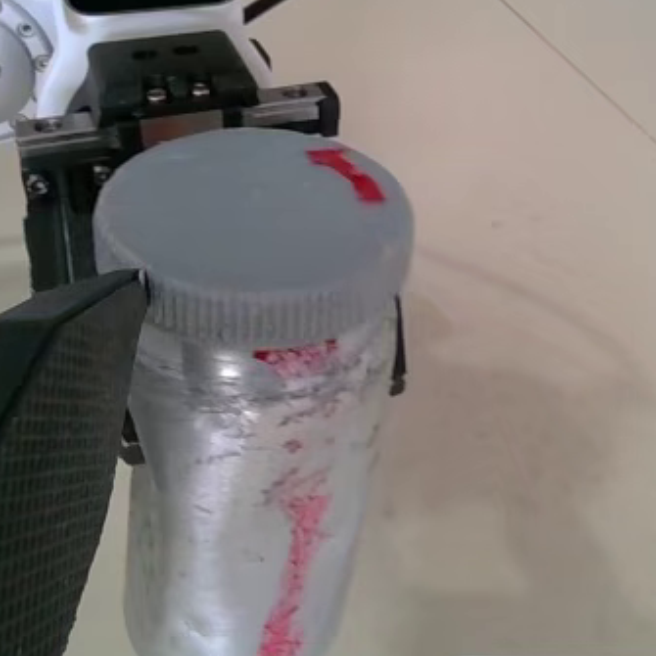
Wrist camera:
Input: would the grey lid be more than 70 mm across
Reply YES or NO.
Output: NO.
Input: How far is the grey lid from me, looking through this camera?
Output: 112 mm.
